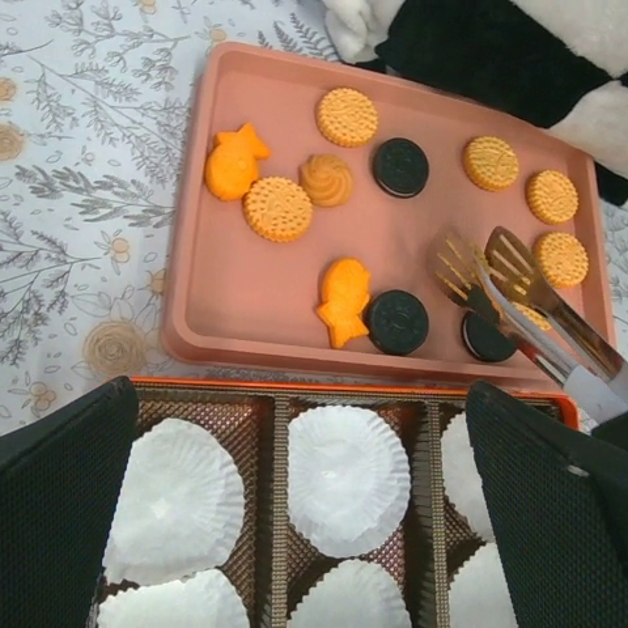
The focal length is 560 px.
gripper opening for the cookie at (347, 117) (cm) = 5
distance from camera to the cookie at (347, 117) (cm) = 43
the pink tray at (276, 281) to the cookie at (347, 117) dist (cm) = 14
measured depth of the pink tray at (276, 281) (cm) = 39
